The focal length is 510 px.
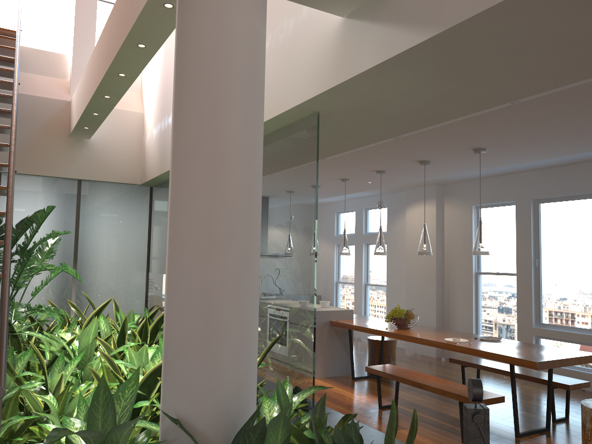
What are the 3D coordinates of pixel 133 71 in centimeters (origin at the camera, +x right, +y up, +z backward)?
(-111, 102, -350)

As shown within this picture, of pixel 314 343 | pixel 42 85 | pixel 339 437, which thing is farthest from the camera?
pixel 42 85

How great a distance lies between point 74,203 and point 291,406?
14.2 feet

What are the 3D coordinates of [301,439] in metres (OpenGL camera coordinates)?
(0.02, -0.90, -2.14)

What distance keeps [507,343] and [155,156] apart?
3.92 m

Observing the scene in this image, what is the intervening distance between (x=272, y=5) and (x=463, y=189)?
218 inches

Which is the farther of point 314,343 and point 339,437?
point 314,343

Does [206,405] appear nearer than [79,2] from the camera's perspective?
Yes

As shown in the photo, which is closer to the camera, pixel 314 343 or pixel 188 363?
pixel 188 363

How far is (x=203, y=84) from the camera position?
5.60 ft

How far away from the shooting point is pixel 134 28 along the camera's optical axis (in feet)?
9.28

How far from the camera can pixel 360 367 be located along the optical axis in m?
7.10

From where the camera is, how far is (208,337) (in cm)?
164

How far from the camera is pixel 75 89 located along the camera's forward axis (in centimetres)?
553

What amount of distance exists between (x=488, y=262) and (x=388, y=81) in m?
5.81

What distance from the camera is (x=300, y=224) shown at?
2.91m

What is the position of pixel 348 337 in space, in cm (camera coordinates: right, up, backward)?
(68, -149, -664)

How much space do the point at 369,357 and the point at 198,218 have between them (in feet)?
18.3

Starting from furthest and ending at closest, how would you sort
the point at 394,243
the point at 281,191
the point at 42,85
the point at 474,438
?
1. the point at 394,243
2. the point at 42,85
3. the point at 281,191
4. the point at 474,438

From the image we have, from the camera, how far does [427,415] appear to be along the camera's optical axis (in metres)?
4.91

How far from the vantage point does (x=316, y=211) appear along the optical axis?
9.11ft

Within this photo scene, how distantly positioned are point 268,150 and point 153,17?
1042mm

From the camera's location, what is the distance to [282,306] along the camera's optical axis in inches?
119
